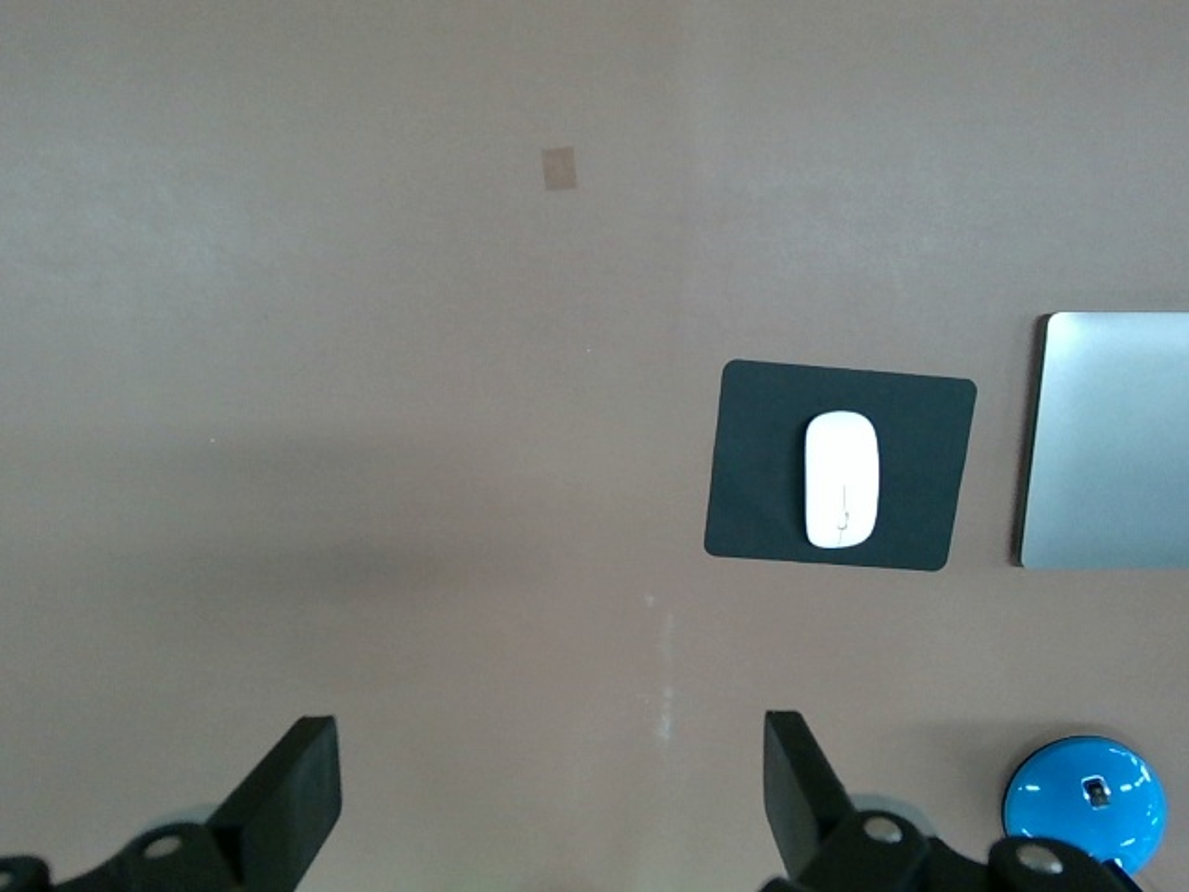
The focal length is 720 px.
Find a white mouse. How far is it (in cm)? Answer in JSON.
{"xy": [840, 480], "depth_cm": 56.7}
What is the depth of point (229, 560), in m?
0.591
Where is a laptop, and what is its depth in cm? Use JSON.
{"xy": [1110, 443], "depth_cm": 58.0}
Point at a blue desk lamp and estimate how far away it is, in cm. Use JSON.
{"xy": [1085, 801], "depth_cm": 62.9}
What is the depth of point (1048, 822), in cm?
63.7
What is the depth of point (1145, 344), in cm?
56.5
